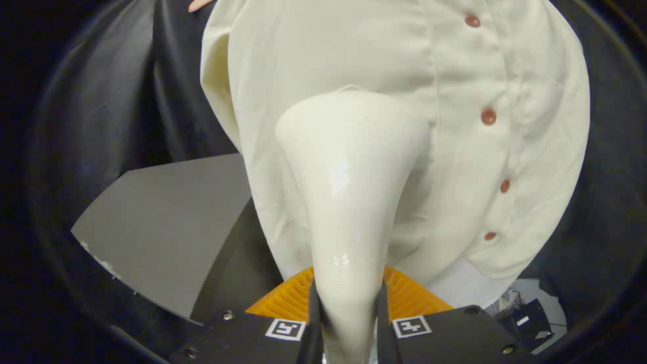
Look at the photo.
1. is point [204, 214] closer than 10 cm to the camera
No
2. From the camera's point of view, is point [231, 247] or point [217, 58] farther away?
Point [231, 247]
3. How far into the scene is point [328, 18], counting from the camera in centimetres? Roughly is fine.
Roughly 12 cm
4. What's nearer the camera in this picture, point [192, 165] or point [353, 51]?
Point [353, 51]
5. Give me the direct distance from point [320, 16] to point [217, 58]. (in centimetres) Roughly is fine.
Roughly 10 cm
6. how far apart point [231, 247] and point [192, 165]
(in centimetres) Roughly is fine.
Roughly 25 cm
